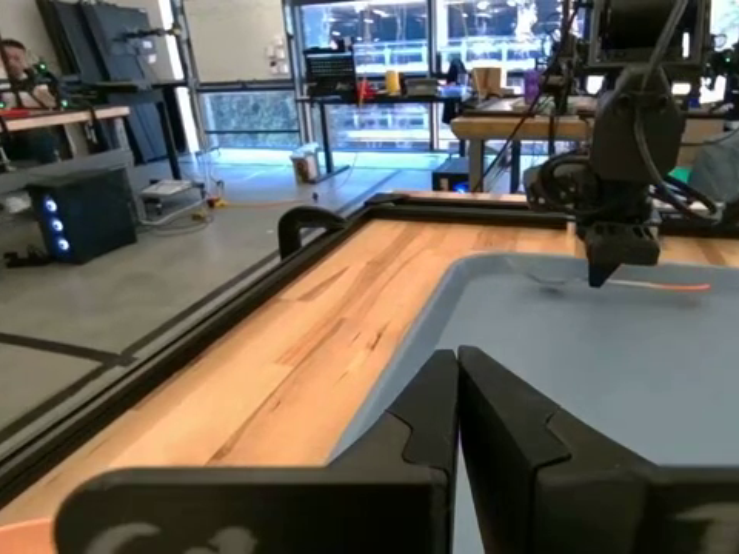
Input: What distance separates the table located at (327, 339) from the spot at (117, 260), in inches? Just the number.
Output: 108
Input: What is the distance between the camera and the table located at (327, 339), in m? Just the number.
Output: 0.47
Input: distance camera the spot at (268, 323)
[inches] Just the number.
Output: 20
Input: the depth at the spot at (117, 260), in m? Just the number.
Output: 2.86
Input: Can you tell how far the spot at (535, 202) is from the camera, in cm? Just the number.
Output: 46
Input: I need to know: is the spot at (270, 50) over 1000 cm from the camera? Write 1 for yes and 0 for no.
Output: 0
